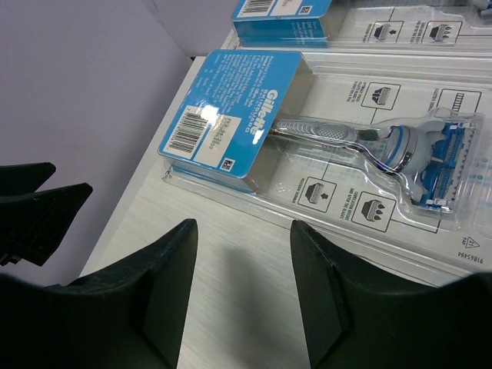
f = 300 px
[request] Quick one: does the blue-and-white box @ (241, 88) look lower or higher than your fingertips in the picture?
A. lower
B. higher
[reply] B.
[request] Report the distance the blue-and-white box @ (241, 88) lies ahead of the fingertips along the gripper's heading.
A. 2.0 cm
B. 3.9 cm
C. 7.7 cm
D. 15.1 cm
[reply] C.
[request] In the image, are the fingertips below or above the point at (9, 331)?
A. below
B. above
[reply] B.
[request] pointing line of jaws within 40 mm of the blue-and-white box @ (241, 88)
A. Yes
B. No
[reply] A.
